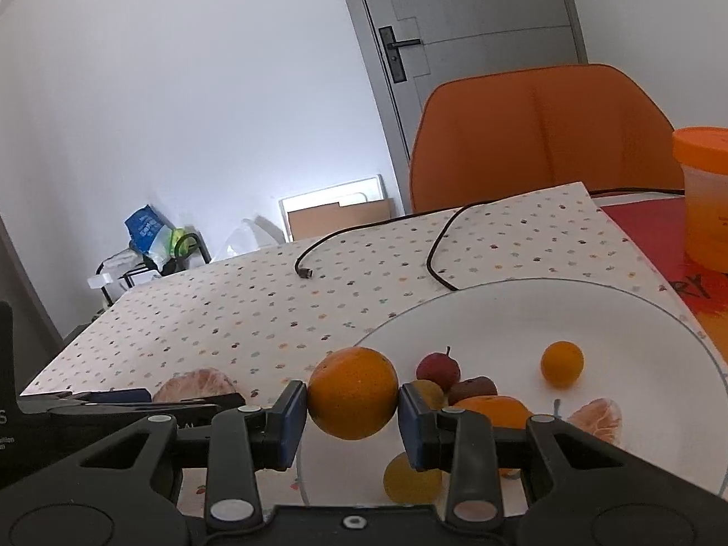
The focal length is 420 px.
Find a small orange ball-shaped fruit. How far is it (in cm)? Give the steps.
Pixel: (353, 387)
Opposite edges: (353, 347), (353, 440)
Size in pixels = 440 − 347 = 93 px
Physical size ≈ 3.1 cm
Distance from the camera = focal length × physical size / size in pixels = 420 × 3.1 / 93 = 14.0 cm
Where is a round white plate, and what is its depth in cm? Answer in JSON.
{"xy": [647, 362], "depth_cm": 17.7}
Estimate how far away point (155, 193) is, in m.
1.854
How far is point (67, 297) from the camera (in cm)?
227.9
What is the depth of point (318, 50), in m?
1.445
